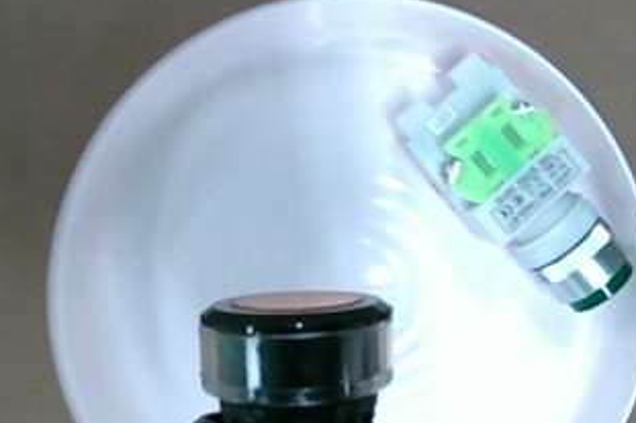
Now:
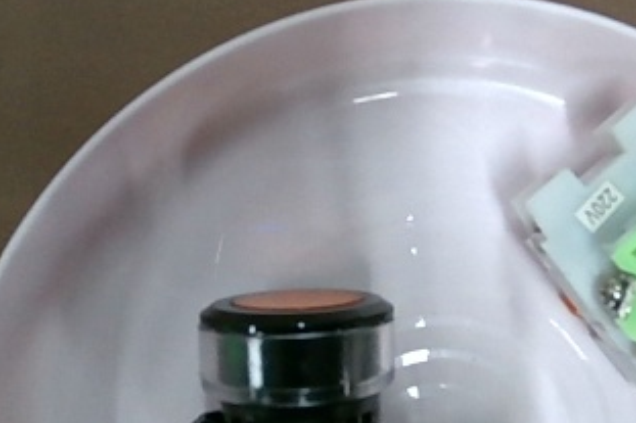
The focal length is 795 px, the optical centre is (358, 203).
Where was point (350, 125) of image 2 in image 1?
[294, 76]
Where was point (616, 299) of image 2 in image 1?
[448, 173]
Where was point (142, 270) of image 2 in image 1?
[170, 166]
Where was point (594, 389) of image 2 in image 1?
[452, 239]
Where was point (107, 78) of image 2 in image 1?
[145, 51]
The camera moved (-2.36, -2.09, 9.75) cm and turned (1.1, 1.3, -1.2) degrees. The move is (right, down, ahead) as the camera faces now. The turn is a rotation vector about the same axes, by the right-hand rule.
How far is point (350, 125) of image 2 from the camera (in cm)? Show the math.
Same point in image 1: (294, 76)
Lens distortion: small
Without the rotation = (294, 76) rotated by (-1.1, -1.3, 1.2) degrees = (279, 90)
Disparity in x = 279 - 350 = -71 px
Pixels from centre = 279 - 358 = -79 px
Depth = (focal length · move right - pixels from centre · move ahead) / disparity = (795 · (-2.36) - (-79) · 9.75) / (-71) = (-1876.2 - (-770.25)) / (-71) = -1105.95 / (-71) = 15.6 cm
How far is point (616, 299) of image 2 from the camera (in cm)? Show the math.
Same point in image 1: (448, 173)
Lens distortion: small
Without the rotation = (448, 173) rotated by (-1.1, -1.3, 1.2) degrees = (430, 190)
Disparity in x = 430 - 616 = -186 px
Pixels from centre = 430 - 358 = 72 px
Depth = (focal length · move right - pixels from centre · move ahead) / disparity = (795 · (-2.36) - 72 · 9.75) / (-186) = (-1876.2 - 702) / (-186) = -2578.2 / (-186) = 13.9 cm
